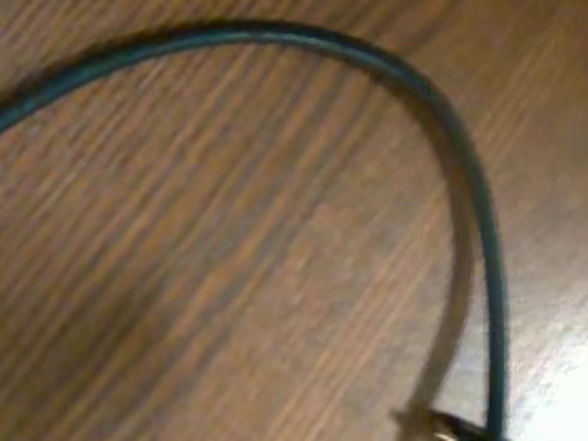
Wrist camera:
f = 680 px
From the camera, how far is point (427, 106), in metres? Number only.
0.190
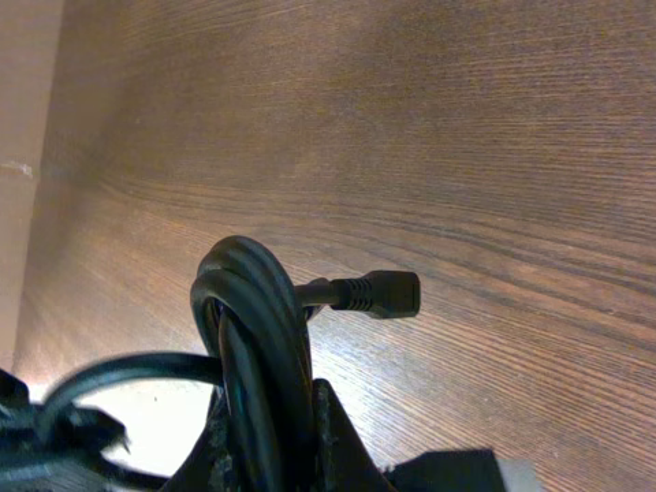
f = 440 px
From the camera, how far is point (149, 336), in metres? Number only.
0.429
